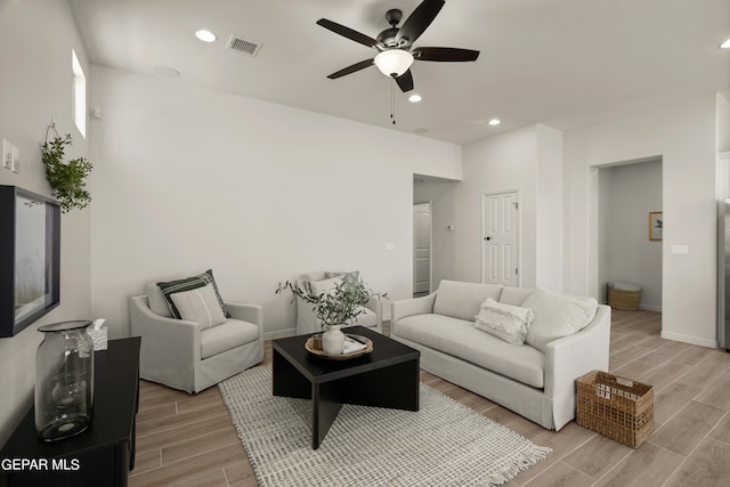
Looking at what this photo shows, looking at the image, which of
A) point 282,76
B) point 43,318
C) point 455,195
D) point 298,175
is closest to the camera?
point 43,318

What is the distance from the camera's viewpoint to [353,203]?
200 inches

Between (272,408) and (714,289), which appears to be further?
(714,289)

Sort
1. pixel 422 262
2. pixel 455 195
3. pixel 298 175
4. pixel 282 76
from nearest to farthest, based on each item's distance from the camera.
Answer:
pixel 282 76 → pixel 298 175 → pixel 455 195 → pixel 422 262

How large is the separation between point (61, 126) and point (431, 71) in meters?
3.09

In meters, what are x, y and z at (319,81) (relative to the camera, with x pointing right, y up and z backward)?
(-0.48, 1.73, -3.81)

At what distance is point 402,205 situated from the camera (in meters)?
5.56

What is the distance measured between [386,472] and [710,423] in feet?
7.51

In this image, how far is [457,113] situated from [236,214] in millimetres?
3140

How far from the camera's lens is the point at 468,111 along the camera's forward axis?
467cm

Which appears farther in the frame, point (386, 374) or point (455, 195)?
point (455, 195)

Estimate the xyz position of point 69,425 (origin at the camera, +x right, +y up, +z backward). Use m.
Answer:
(-1.12, -0.69, -1.35)

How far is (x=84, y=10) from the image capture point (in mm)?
2658

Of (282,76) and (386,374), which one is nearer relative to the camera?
(386,374)

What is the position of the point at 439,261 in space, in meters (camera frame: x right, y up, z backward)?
(1.43, -0.35, -6.80)

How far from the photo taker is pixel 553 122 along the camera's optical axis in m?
5.14

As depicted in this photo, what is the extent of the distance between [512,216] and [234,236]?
4047mm

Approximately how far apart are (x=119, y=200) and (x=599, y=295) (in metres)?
7.14

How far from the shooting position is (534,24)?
2.81m

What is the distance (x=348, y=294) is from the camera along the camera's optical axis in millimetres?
2438

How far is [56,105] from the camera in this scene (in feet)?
7.24

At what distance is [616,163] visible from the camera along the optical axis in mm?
5070

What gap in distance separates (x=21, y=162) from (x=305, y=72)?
259 centimetres
